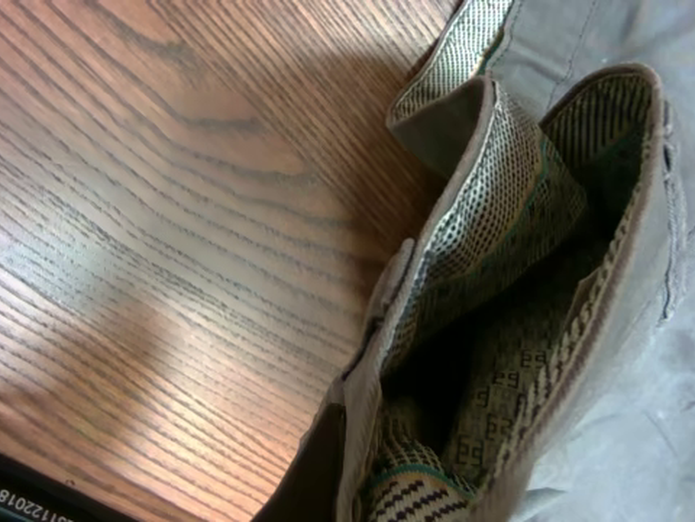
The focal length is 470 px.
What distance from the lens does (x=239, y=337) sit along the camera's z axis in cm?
23.0

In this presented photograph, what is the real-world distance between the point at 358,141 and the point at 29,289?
156 millimetres

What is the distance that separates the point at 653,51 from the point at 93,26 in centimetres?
23.7

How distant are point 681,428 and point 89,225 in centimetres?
38.7

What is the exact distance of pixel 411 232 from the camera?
224 millimetres

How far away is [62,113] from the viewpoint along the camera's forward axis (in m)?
0.18

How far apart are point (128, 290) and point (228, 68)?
0.11 meters

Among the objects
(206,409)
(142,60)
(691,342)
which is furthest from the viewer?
(691,342)

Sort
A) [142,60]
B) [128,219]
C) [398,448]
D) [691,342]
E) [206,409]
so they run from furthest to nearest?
[691,342]
[206,409]
[128,219]
[142,60]
[398,448]

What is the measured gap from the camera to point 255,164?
0.657 feet

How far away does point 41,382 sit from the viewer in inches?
8.70

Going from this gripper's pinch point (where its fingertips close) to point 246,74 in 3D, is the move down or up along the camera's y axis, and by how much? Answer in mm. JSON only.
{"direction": "up", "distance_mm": 108}

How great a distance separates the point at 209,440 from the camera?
250mm

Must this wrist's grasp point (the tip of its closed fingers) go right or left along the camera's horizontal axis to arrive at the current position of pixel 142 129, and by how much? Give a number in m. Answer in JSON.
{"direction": "left", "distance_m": 0.082}

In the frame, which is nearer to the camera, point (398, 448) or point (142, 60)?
point (398, 448)

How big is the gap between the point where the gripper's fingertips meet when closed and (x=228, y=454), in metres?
0.19

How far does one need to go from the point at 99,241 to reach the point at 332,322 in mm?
111

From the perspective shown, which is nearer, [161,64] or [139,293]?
[161,64]

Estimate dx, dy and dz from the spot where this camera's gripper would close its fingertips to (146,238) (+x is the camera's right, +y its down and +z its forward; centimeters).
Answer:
(-8.7, -4.4, 10.9)

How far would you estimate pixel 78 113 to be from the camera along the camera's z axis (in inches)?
7.16

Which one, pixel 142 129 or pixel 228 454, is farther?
pixel 228 454

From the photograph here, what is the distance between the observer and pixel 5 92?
17.5cm

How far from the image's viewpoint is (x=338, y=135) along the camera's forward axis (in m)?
0.20

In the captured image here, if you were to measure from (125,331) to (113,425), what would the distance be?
2.17 inches

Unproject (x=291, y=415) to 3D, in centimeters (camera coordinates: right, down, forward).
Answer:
(-3.0, 8.3, 25.3)

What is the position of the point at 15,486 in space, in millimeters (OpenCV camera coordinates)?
(-157, 106, 222)

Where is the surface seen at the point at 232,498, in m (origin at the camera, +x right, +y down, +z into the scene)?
(-0.066, 0.135, 0.268)
